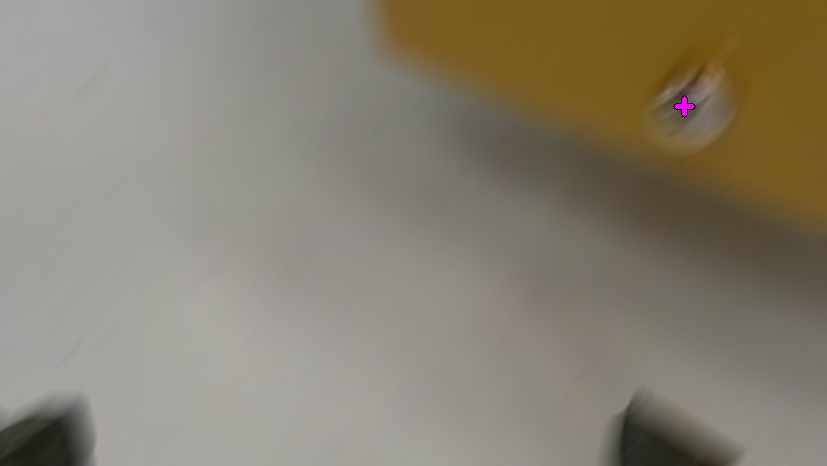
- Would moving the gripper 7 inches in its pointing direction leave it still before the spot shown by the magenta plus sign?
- no
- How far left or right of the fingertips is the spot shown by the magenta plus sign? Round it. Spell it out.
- right three inches
